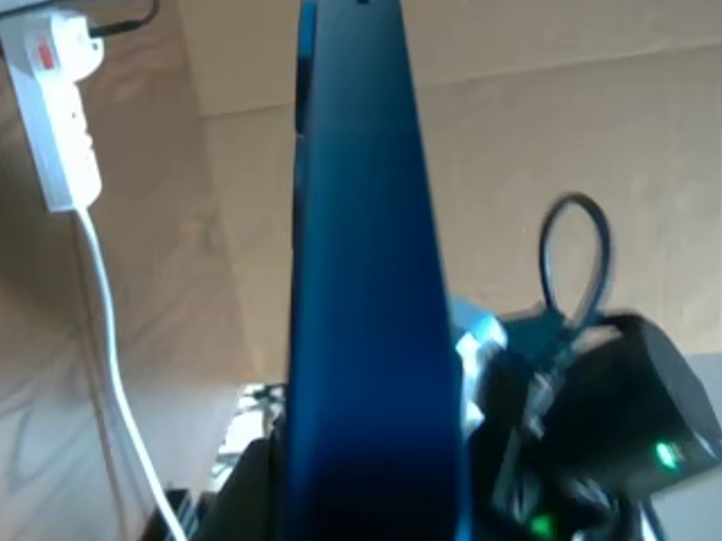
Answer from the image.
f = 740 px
What depth does the camera see point (16, 528) at? Answer in inches. ~19.4 inches
Would you say point (143, 46) or point (75, 185) is farther from the camera? point (143, 46)
Looking at this photo, what's the depth of point (23, 262)? Answer in inches. ~20.9 inches
What's the camera's distance to point (100, 307)? Answer in inches. ~25.3 inches
What's the depth to point (231, 84)? Answer in inches. ~37.3 inches
Estimate the camera's range to point (267, 287). Answer in inches. ~42.1 inches
